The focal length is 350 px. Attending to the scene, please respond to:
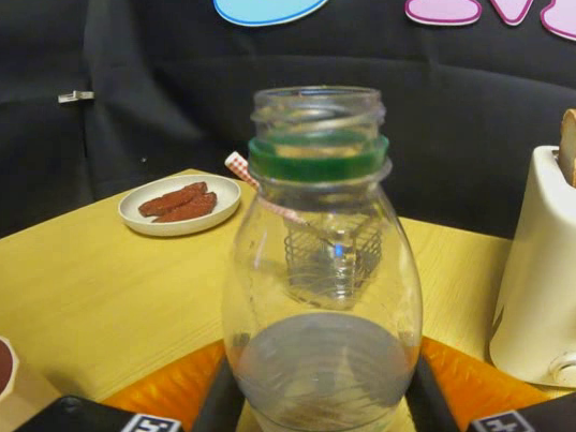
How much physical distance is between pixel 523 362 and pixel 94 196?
111.2 centimetres

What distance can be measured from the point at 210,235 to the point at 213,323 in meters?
0.189

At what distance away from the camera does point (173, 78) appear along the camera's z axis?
28.25 inches

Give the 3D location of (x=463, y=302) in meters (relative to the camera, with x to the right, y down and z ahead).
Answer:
(0.158, 0.094, 0.283)

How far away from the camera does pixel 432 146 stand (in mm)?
470

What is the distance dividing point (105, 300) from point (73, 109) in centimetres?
81.4

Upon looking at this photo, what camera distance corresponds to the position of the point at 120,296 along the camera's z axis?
33.4 centimetres

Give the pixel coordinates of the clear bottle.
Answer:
(322,291)

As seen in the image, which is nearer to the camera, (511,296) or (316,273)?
(316,273)

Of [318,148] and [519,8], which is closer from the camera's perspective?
[318,148]

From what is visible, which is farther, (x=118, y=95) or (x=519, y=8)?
(x=118, y=95)

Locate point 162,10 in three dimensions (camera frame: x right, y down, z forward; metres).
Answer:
(-0.315, -0.545, 0.655)

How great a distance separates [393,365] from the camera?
90mm

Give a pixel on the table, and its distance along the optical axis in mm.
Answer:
(83, 301), 321 mm

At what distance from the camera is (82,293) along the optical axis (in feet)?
1.106

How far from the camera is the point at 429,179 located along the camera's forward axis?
494 millimetres

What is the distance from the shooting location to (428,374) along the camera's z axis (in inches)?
4.06

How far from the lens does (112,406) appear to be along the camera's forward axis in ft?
0.255

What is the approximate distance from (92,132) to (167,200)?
0.572m
